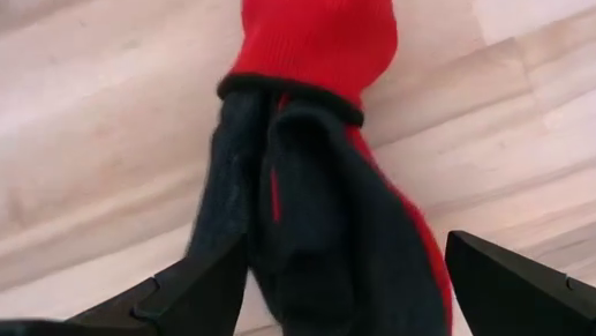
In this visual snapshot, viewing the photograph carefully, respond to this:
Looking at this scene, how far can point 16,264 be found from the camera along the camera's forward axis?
0.602ft

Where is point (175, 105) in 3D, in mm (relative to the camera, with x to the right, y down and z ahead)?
(-57, -29, 178)

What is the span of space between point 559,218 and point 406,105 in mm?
89

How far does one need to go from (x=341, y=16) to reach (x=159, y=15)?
0.10m

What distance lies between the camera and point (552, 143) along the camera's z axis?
0.545 ft

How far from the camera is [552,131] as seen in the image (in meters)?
0.17

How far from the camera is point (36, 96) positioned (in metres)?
0.18

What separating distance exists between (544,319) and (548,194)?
0.12 metres

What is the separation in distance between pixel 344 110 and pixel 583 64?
128 mm

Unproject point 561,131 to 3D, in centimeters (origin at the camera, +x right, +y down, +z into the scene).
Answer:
(12.2, -1.7, 16.6)

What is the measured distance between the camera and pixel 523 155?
0.17m

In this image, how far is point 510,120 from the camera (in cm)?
16.7

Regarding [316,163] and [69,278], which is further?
[69,278]

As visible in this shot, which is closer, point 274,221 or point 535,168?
point 274,221

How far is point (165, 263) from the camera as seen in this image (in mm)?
179

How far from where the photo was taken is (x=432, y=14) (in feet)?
0.56

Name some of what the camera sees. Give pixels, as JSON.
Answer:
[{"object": "red-and-black gloves", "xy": [311, 194]}]
